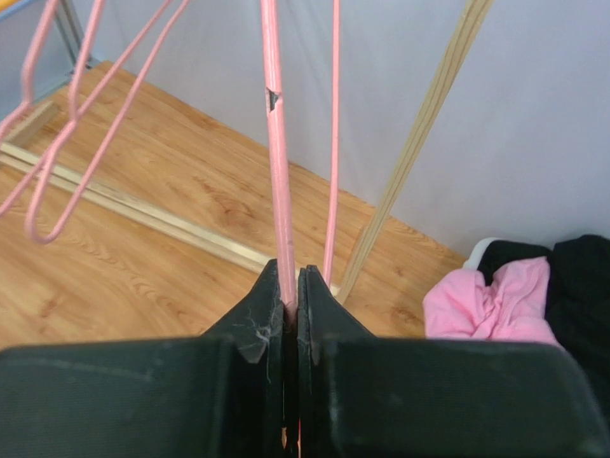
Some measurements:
Tell me the distance from the viewpoint to pixel x=505, y=261. Round it. Write numbers in words.
Answer:
twenty-two inches
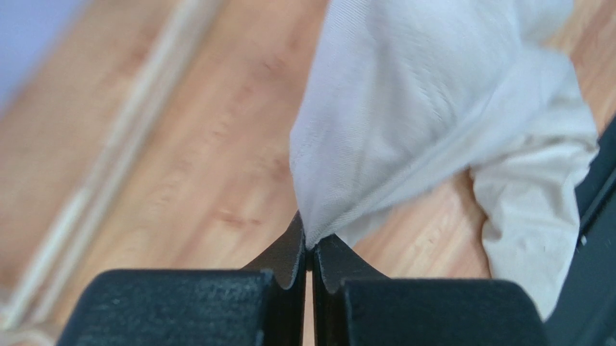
Tell me the distance from the viewpoint to pixel x=244, y=192. Round it. Write numbers in words.
Answer:
fifteen inches
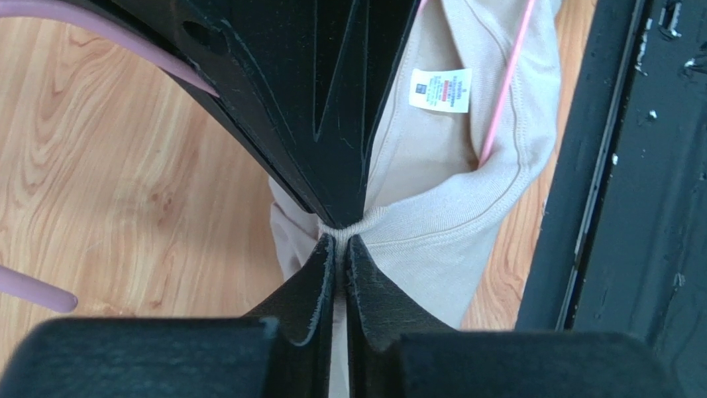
Tell me the distance from the viewpoint to pixel x=672, y=103. Round it. Write numbers in words.
Answer:
thirteen inches
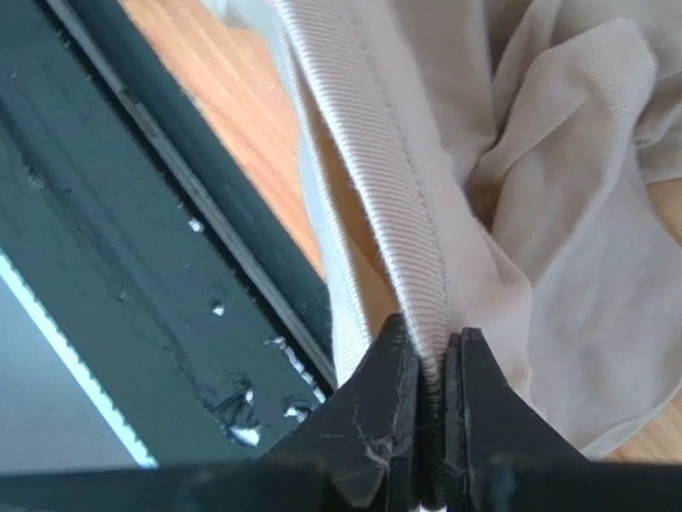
Tell me the distance from the viewpoint to pixel x=141, y=197. Round it. Write numbers in words.
Answer:
sixteen inches
